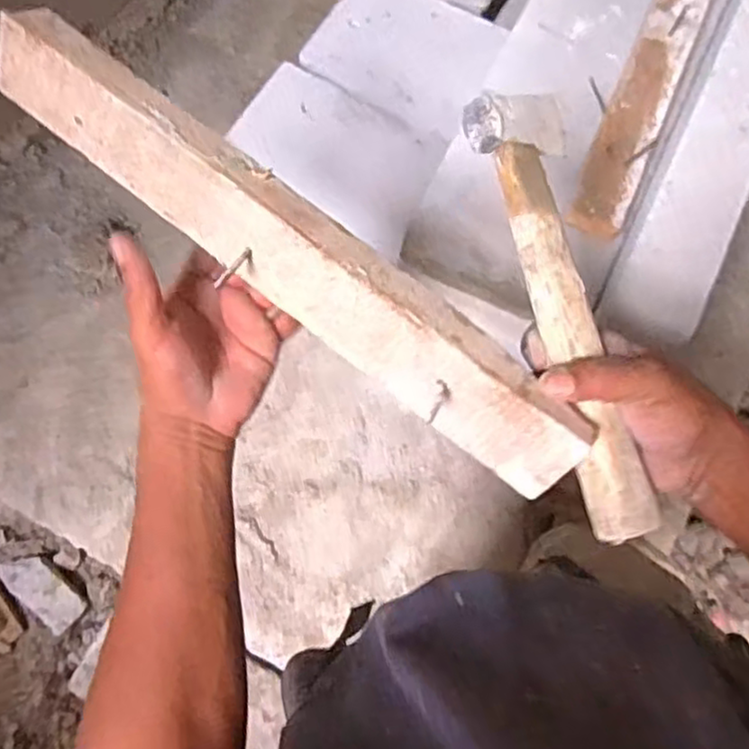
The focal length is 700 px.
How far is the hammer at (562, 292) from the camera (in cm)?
41.3
